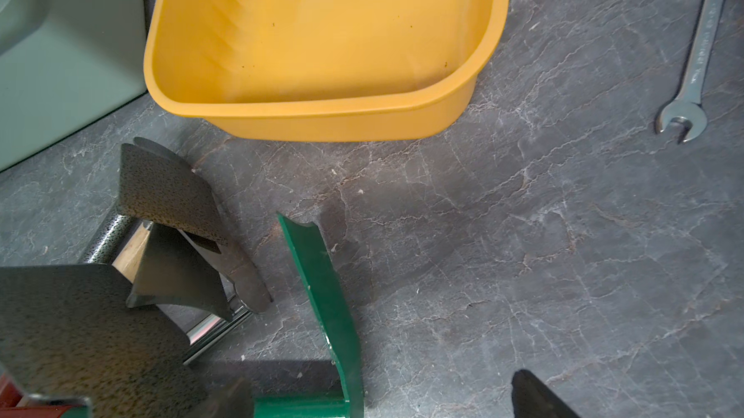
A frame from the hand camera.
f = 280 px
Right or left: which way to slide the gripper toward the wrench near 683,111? Right.
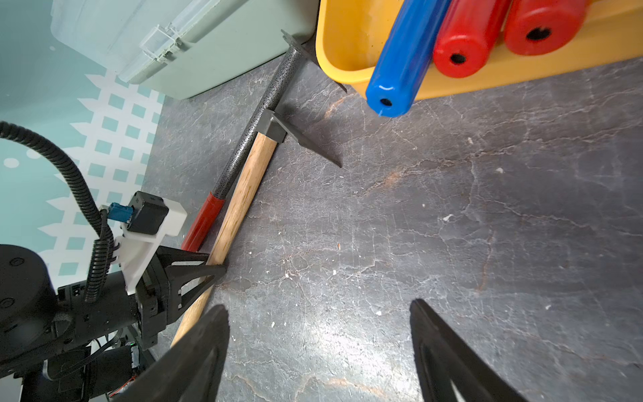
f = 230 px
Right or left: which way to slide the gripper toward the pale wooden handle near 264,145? Left.
